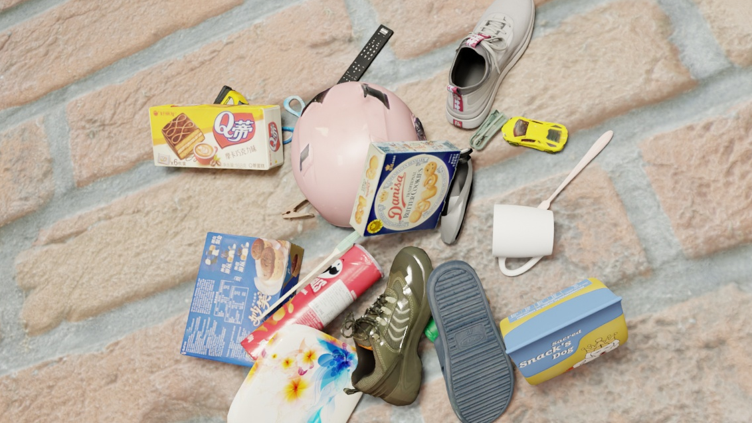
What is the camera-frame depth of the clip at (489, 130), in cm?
101.8
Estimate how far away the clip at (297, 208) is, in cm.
105.9
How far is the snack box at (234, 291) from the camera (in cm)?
101.2
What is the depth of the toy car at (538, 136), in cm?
99.3
